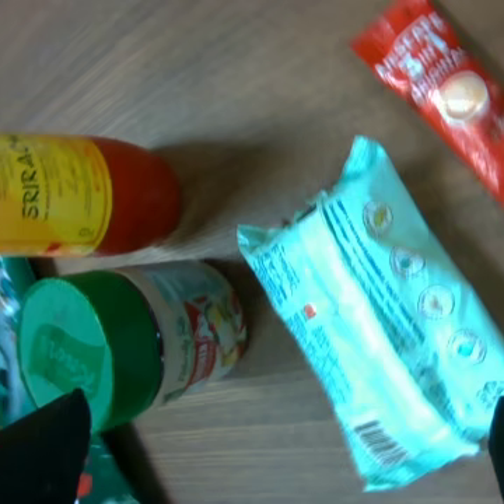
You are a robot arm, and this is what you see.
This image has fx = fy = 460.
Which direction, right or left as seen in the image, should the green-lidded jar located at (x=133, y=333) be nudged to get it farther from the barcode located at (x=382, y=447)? left
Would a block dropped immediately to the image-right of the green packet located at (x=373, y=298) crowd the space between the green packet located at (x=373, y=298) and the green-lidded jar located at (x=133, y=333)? no
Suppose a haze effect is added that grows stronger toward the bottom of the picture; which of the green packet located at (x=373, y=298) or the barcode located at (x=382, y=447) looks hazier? the barcode
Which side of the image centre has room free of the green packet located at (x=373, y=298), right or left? left
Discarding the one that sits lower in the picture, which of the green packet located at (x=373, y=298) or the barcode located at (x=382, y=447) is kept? the green packet
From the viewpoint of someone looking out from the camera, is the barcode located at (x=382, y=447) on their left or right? right
